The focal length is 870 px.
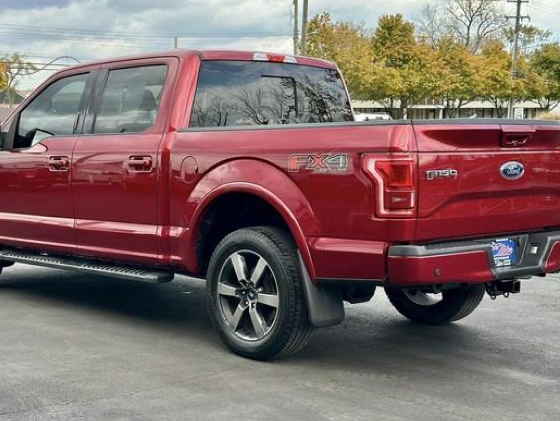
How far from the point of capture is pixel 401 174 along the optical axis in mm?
4784

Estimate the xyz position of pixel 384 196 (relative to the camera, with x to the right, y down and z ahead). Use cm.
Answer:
(58, -8, 483)

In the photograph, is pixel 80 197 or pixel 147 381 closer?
pixel 147 381

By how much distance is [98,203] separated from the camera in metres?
6.53

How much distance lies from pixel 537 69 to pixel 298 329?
2597 inches

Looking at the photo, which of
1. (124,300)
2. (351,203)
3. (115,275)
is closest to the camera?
(351,203)

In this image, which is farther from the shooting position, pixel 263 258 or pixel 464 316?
pixel 464 316

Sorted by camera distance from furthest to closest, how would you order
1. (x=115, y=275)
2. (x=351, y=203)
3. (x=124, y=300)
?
(x=124, y=300) → (x=115, y=275) → (x=351, y=203)

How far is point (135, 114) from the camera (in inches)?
255

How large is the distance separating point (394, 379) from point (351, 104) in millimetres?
2930

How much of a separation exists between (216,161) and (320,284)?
1.11 meters

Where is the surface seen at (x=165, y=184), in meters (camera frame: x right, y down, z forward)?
(-0.79, -0.18, 6.05)

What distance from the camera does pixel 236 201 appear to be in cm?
587

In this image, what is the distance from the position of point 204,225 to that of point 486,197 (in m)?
1.92

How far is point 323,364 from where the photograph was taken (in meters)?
5.58

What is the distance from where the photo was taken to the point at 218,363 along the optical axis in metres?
5.53

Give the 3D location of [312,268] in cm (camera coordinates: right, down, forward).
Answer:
(19, 35, 520)

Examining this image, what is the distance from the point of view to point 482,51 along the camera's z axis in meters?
74.3

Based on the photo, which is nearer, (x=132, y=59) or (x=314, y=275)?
(x=314, y=275)

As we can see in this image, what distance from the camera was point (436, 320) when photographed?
680 cm

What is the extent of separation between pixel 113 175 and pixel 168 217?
2.04 feet

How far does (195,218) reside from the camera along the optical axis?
5.84m

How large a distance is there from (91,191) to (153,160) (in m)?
0.75
